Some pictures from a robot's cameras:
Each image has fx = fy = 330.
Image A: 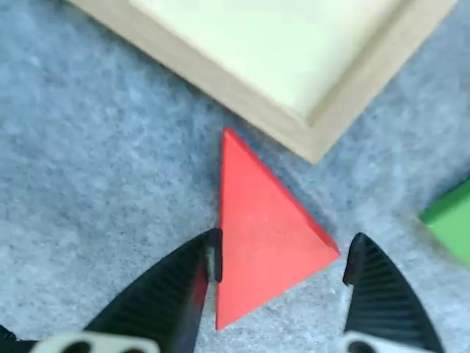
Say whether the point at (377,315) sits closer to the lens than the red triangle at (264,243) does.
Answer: Yes.
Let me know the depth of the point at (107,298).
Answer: The depth is 158 mm.
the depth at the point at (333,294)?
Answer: Estimated at 149 mm.
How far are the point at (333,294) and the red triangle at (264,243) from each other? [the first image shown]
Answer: Somewhere around 48 mm.
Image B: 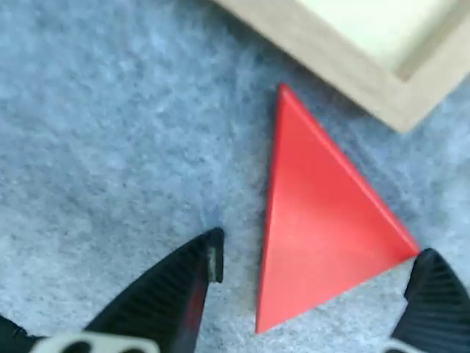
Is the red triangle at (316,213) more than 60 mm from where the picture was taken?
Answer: Yes.
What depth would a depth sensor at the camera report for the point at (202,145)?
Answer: 98 mm, roughly.
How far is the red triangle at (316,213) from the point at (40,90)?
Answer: Estimated: 86 mm.
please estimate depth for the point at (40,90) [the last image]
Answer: It's 93 mm away.
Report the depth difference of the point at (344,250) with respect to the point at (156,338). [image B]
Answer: Estimated 27 mm.
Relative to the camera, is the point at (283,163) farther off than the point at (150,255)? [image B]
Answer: No.
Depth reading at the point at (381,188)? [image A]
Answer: 124 mm or so.
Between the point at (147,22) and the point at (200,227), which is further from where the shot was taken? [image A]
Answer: The point at (200,227) is more distant.
